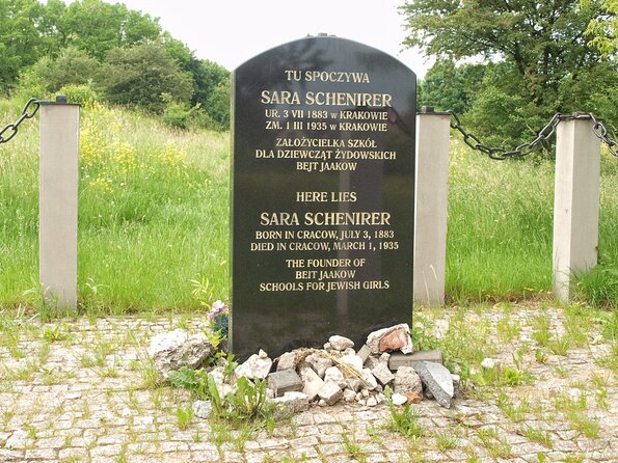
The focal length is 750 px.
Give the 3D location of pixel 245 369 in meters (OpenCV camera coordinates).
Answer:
(-0.38, 0.82, 4.47)

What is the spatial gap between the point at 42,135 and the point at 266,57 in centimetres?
242

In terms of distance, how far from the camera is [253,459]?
3459mm

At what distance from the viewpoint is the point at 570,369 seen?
5002 millimetres

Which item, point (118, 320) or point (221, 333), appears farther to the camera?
point (118, 320)

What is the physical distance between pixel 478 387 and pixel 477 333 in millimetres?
1227

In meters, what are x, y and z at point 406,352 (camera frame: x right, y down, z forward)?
(0.61, 0.76, 4.70)

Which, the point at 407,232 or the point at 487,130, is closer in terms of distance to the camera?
the point at 407,232

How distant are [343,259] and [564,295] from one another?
3.05m

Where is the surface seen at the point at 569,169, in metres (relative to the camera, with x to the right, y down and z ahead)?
(2.39, -0.57, 6.93)

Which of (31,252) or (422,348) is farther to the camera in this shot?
(31,252)

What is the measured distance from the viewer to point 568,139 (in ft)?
22.7

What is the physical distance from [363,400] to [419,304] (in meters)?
2.61

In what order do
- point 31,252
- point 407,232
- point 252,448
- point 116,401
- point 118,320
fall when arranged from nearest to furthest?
point 252,448 < point 116,401 < point 407,232 < point 118,320 < point 31,252

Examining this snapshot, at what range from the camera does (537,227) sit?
877 centimetres

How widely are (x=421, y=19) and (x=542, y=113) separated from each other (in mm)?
6111

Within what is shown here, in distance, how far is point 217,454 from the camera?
352cm

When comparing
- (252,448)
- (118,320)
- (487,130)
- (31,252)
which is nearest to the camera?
(252,448)

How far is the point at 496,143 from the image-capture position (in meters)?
27.6

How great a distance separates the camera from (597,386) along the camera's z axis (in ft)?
15.2

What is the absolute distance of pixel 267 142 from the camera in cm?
469

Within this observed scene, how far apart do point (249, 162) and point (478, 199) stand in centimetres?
559

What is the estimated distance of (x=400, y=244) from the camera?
16.4ft
